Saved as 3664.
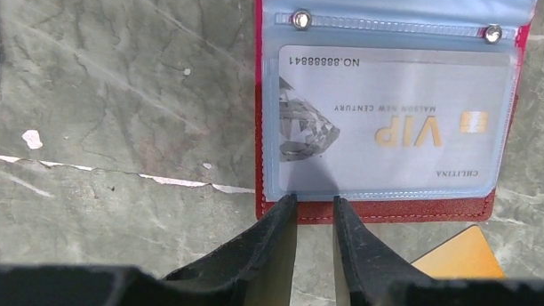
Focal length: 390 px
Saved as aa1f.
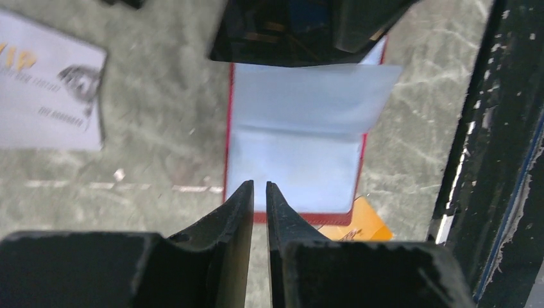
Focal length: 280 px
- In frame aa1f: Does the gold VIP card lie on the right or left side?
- left
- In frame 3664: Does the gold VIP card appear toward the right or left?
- right
